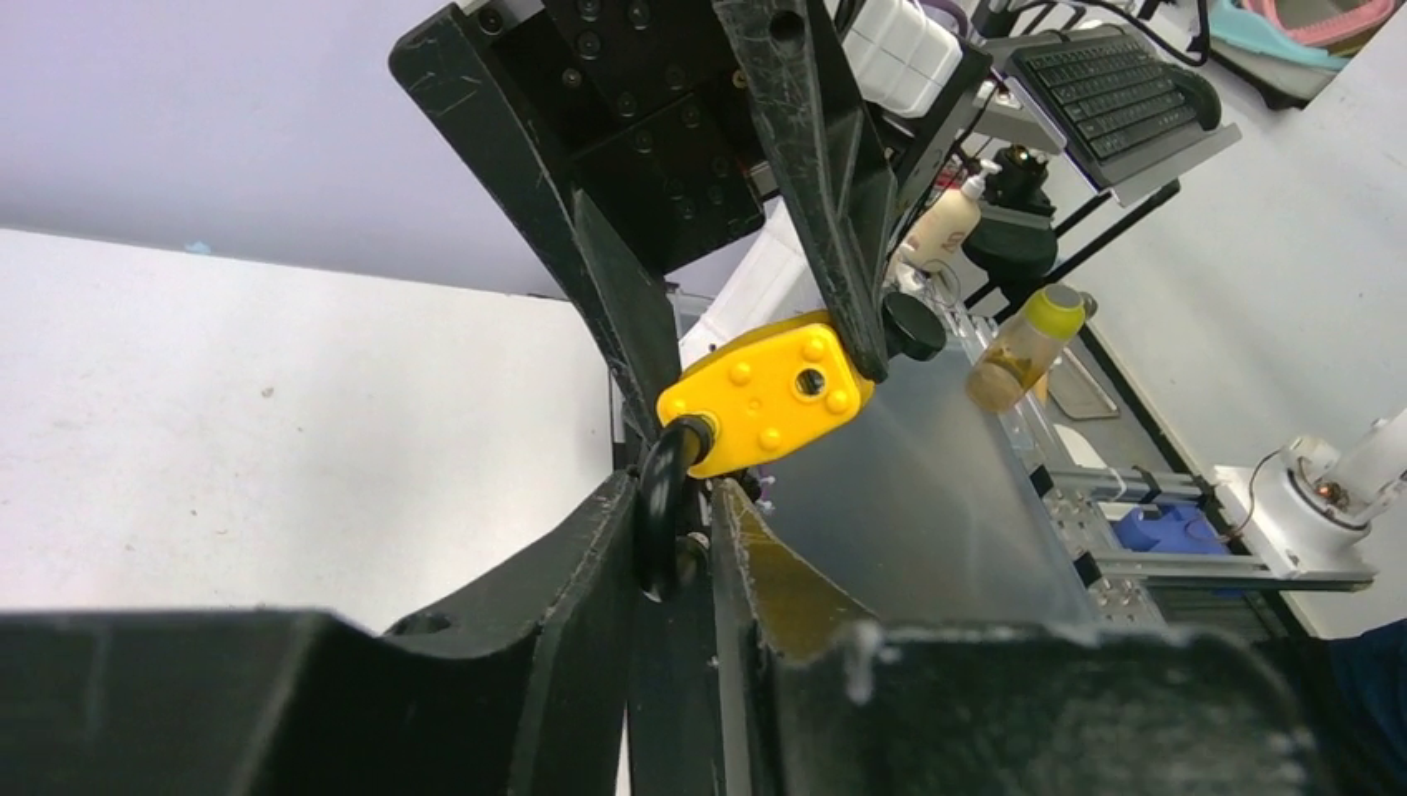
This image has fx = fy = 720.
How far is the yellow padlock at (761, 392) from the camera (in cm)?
16.4
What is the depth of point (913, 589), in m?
0.709
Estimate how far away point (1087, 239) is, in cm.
174.8
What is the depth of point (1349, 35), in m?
1.927
